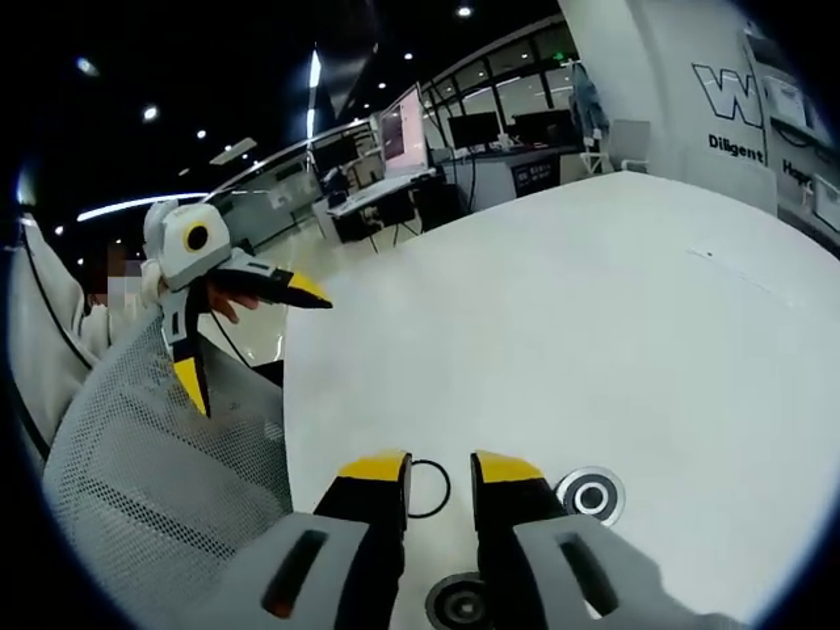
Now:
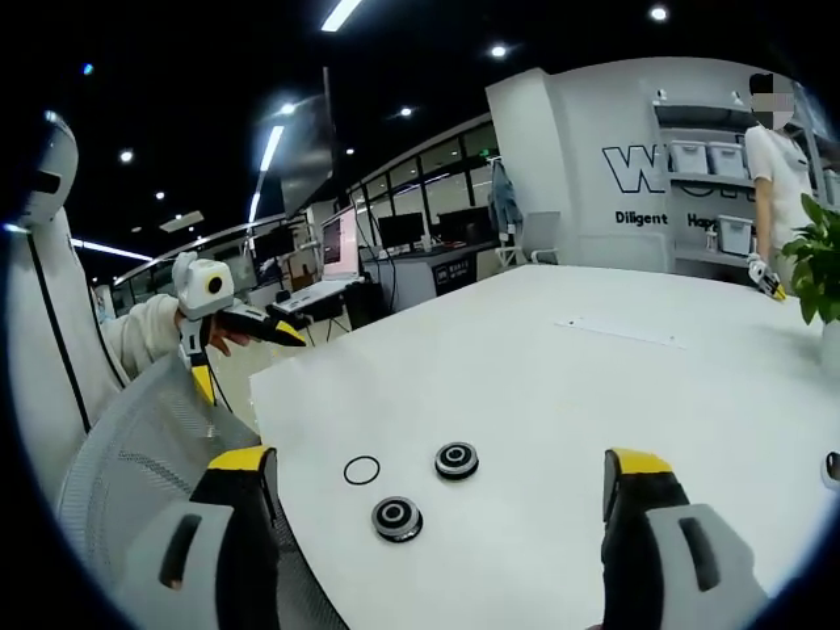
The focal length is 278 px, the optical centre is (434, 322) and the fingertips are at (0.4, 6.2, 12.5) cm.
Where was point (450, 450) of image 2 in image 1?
[583, 489]
